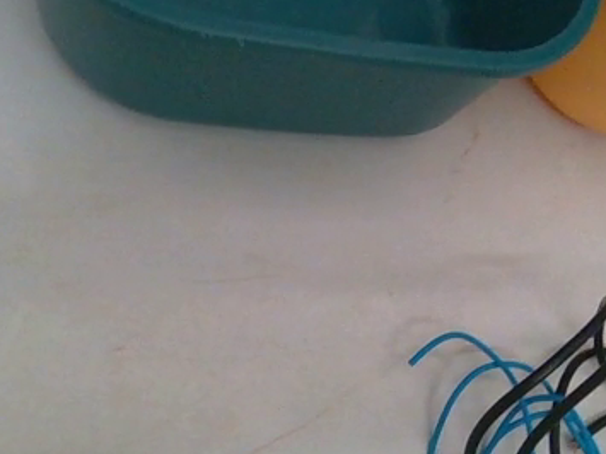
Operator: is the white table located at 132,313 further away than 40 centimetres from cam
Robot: no
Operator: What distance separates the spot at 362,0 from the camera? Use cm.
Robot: Maybe 24 centimetres.
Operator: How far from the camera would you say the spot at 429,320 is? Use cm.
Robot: Somewhere near 21 centimetres.
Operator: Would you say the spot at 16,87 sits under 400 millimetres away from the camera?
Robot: yes
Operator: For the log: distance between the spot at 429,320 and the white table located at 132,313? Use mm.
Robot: Best guess: 90 millimetres.
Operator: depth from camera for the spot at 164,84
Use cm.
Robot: About 17 centimetres.
